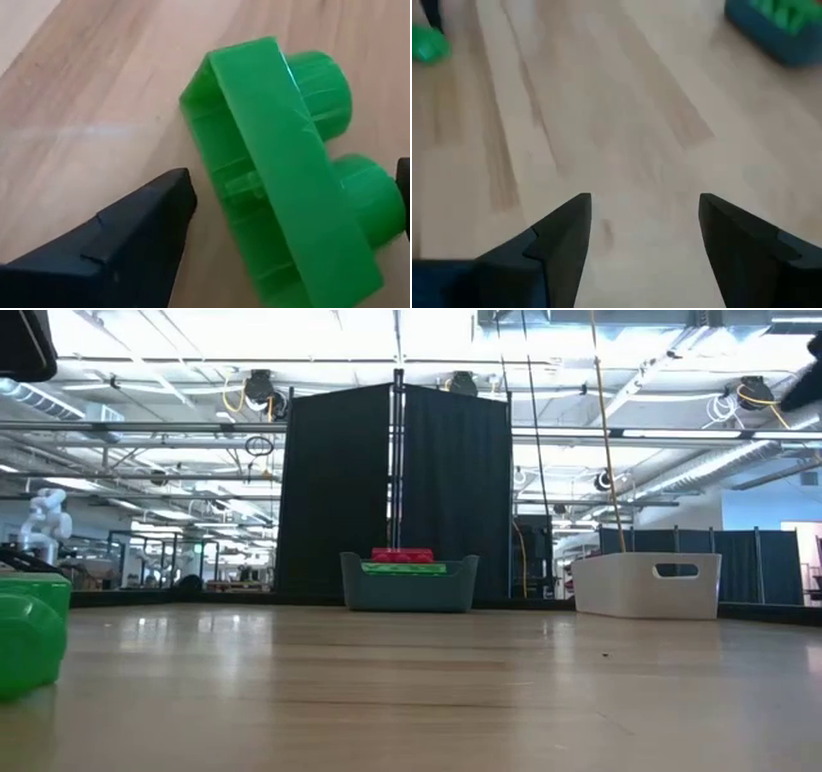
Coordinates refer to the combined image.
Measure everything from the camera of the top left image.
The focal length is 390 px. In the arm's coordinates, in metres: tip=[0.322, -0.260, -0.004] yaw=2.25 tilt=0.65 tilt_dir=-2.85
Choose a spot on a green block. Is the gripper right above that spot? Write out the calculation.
Green block: pixel (288, 186)
Going straight down, the gripper lands at: (278, 185)
Error right in the image ≈ -0.010 m, ignoring height (the point only appears right of the landing spot because of the viewpoint)
Error up in the image ≈ -0.003 m
Image right, in the arm's axes = (cos(yaw), sin(yaw)) = (cos(2.25), sin(2.25)) = (-0.628, 0.778)
Image up, in the arm's axes = (-sin(yaw), cos(yaw)) = (-0.778, -0.628)
Move = error right × image right + error up × image up = -0.010 × (-0.628, 0.778) + (-0.003) × (-0.778, -0.628) = (0.009, -0.006) m
Goal = tip + move = (0.322, -0.260) + (0.009, -0.006) = (0.331, -0.266) m
Distance to move = √(0.009² + (-0.006)²) = 0.011 m
Lined up (within 0.02 m)? 0.011 < 0.02, so yes
